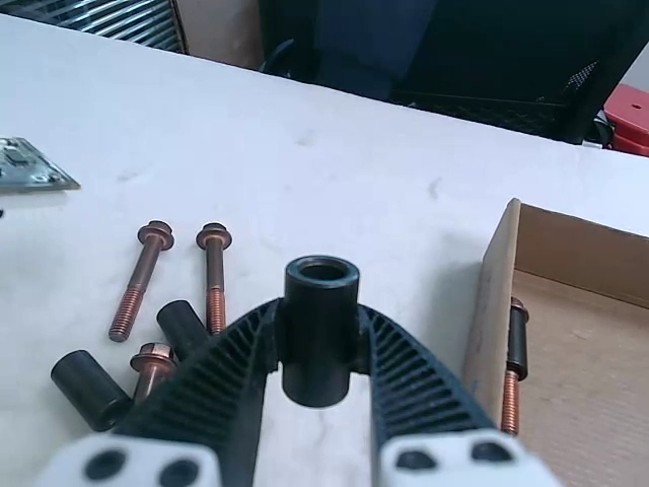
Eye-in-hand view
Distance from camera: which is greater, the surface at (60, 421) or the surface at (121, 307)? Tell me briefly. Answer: Farther: the surface at (121, 307)
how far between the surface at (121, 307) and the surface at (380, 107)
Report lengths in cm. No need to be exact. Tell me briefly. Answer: Somewhere around 29 centimetres.
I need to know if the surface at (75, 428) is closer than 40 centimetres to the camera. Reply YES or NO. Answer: YES.
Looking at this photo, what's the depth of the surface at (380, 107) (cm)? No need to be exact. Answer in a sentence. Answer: It's roughly 42 centimetres from the lens.
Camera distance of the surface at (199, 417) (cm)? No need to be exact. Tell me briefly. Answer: Maybe 9 centimetres.
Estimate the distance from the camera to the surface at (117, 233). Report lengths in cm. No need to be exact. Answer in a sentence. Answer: I'd estimate 27 centimetres.
